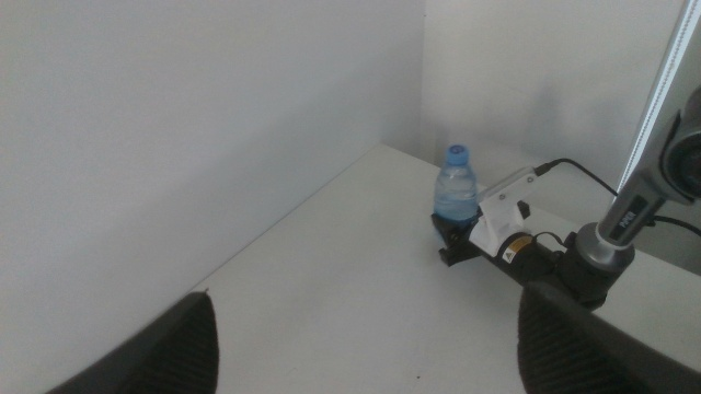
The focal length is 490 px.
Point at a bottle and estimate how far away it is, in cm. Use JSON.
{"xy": [456, 181], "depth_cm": 68.9}
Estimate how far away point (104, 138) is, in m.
0.537
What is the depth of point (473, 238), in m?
0.663
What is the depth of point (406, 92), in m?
0.994
